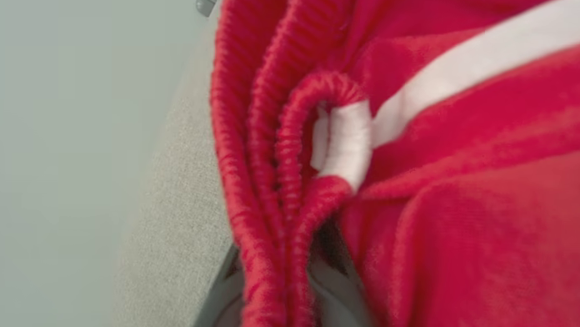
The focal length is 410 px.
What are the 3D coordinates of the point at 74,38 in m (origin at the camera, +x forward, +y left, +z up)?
(0.918, 0.486, 0.282)

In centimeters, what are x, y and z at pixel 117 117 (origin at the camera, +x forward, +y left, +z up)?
(97.9, 41.4, 11.1)

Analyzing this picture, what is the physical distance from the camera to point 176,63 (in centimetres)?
105.0

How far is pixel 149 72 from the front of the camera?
1.019 metres

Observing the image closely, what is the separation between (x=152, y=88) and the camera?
102.5 centimetres

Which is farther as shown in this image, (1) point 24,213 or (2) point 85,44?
(2) point 85,44

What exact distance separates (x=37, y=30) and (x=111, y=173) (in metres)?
0.344

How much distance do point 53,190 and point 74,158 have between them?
99 millimetres

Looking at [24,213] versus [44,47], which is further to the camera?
[44,47]

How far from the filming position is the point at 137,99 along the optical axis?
100.3 centimetres

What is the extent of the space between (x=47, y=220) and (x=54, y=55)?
380 millimetres

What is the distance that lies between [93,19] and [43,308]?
2.087ft

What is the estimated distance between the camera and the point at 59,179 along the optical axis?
743 millimetres

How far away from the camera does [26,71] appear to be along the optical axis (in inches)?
32.58

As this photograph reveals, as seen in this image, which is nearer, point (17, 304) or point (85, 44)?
point (17, 304)

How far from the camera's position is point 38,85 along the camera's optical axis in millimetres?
845

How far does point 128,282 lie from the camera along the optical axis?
36.6 centimetres

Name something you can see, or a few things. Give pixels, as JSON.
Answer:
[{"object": "red waistband", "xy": [272, 178]}]
